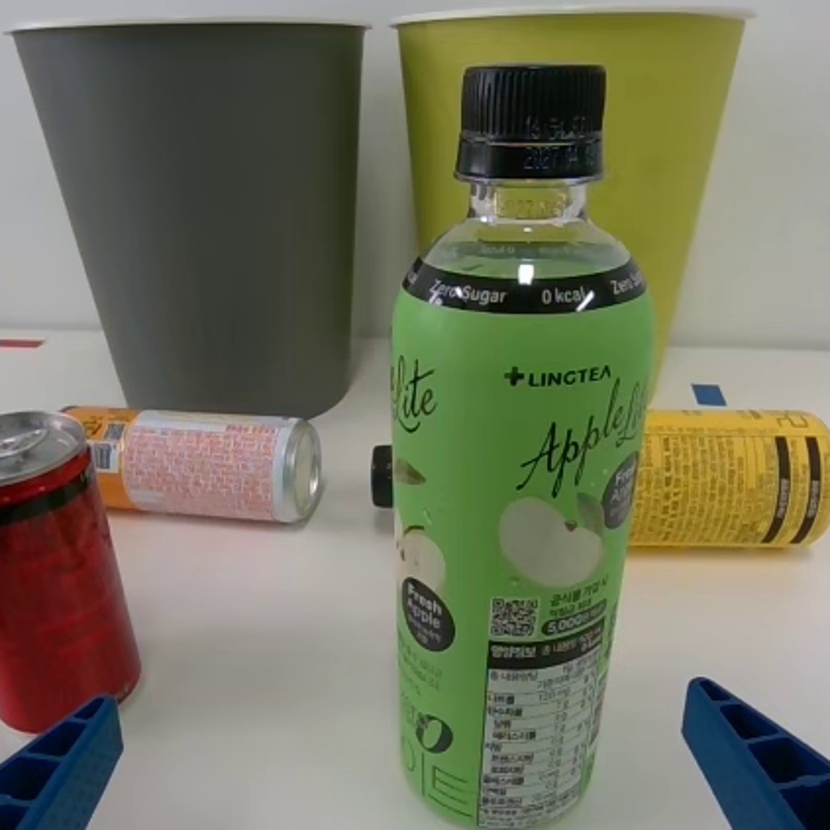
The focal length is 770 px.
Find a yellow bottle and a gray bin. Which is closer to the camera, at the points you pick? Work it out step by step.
Yellow bottle: at (721, 475), depth ~ 33.1 cm
Gray bin: at (199, 201), depth ~ 40.4 cm
Compare the depths: 33.1 < 40.4
Closer: yellow bottle
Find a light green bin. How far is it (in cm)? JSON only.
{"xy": [660, 154], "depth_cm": 40.4}
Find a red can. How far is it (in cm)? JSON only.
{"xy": [26, 570], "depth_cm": 23.6}
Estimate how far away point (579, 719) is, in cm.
21.5
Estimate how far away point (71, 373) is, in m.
0.584
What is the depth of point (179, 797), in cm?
25.1
